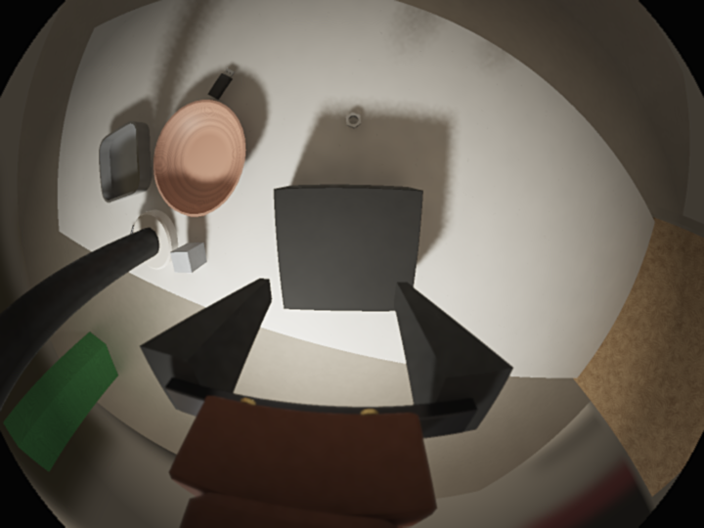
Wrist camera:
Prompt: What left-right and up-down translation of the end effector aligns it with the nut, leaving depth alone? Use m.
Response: right 0.012 and up 0.137

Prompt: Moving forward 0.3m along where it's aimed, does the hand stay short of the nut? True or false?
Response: false

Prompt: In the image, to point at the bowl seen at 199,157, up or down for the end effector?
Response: up

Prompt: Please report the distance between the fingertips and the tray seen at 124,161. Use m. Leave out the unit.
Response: 0.405

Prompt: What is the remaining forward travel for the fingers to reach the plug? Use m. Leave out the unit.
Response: 0.145

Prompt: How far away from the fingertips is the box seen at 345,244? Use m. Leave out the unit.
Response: 0.093

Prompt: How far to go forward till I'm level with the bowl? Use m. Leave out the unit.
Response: 0.151

